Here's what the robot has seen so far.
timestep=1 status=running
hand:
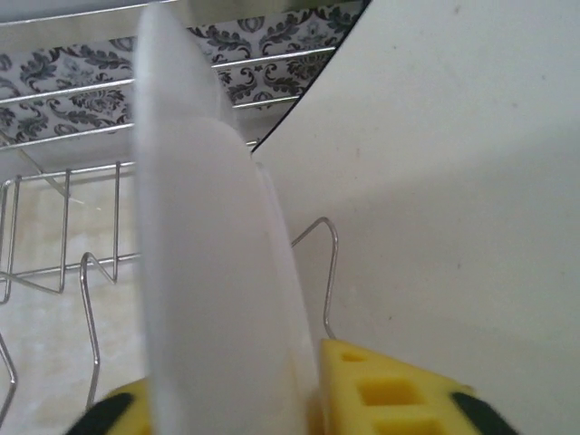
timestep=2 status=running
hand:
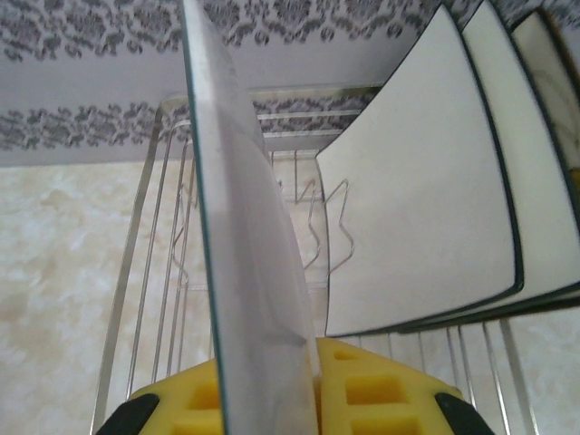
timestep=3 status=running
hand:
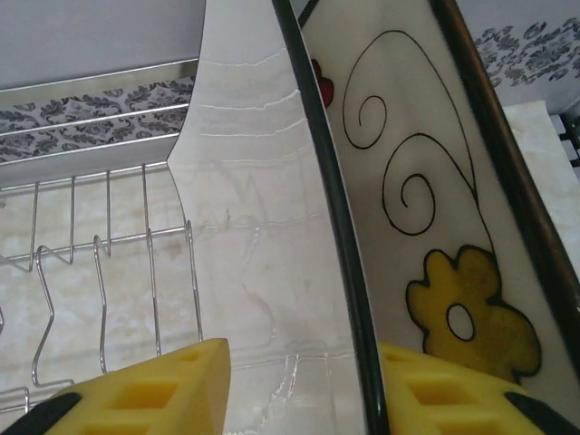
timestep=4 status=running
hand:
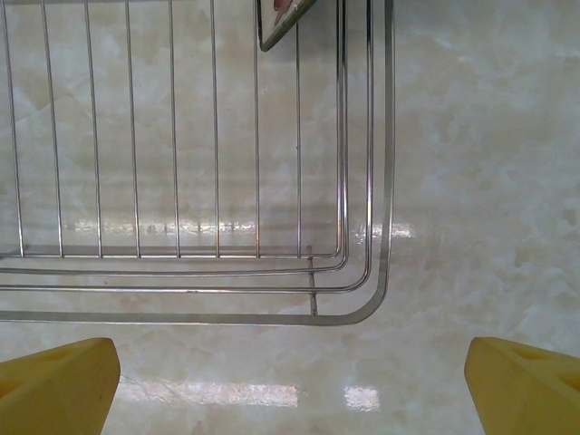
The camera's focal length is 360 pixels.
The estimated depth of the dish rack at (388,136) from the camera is 27 centimetres.
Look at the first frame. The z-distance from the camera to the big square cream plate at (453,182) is 10 centimetres.
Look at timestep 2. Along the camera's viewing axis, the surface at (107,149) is 47 centimetres out.
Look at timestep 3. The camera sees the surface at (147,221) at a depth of 31 centimetres.
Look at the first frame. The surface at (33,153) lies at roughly 22 centimetres from the camera.
